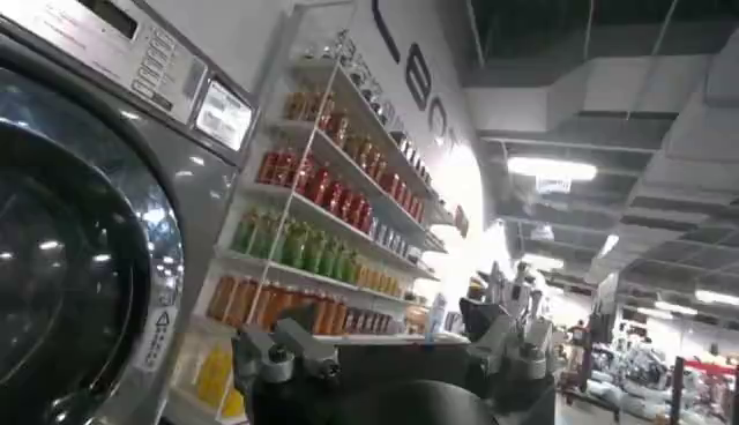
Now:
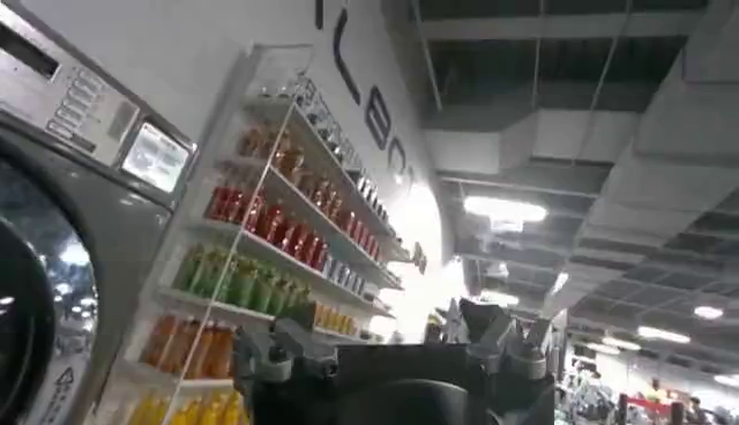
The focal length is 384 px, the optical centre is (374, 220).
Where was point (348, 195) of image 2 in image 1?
[391, 157]
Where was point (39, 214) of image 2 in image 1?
[132, 172]
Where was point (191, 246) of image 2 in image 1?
[245, 210]
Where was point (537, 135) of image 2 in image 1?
[589, 87]
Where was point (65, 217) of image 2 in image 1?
[152, 175]
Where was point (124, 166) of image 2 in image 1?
[197, 125]
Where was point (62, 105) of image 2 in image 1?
[143, 65]
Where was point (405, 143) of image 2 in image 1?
[446, 103]
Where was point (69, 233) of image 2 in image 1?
[157, 192]
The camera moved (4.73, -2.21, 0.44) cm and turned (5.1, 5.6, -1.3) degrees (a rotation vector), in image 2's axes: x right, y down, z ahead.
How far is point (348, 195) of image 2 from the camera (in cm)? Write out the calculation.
Same point in image 1: (391, 157)
Lens distortion: small
With the camera's turn undone = (391, 157) rotated by (-5.1, -5.6, 1.3) degrees = (354, 192)
Disparity in x = 354 - 348 = 6 px, too small to triangulate
Estimated depth ≈ 290.3 cm
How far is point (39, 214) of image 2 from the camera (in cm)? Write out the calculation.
Same point in image 1: (132, 172)
Lens distortion: small
With the camera's turn undone = (132, 172) rotated by (-5.1, -5.6, 1.3) degrees = (79, 198)
Disparity in x = 79 - 39 = 40 px
Pixels from centre = 79 - 374 = -295 px
Depth = (focal length · move right - pixels from centre · move ahead) / disparity = (384 · 4.73 - (-295) · 0.44) / 40 = (1816.32 - (-129.8)) / 40 = 1946.12 / 40 = 48.7 cm
